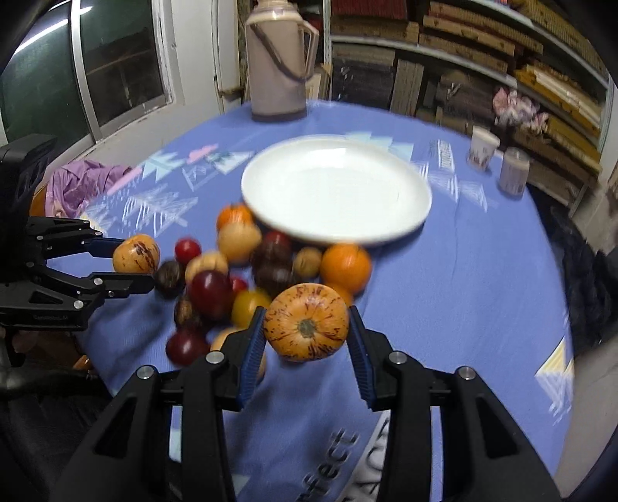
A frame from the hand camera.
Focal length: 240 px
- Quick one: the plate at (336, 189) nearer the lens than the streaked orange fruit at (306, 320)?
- No.
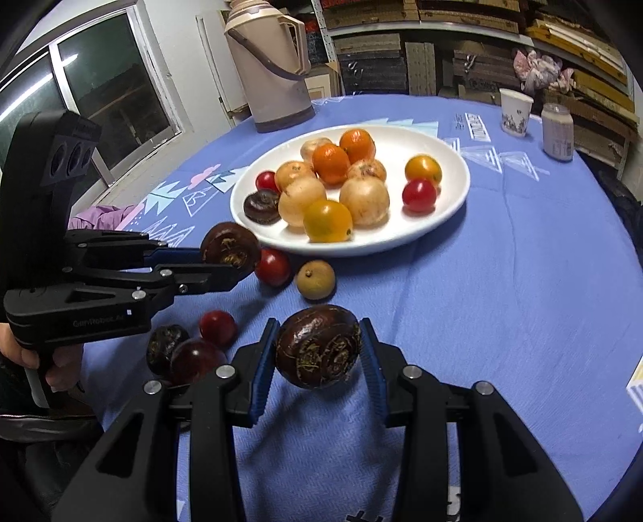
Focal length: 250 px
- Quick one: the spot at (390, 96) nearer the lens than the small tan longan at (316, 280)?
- No.
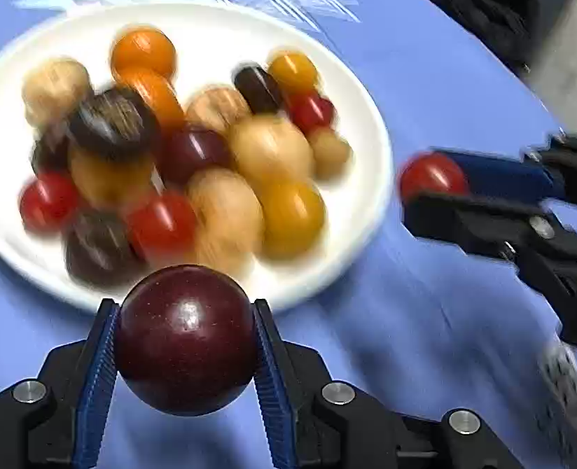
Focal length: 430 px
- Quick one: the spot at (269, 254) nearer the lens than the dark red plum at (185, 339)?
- No.
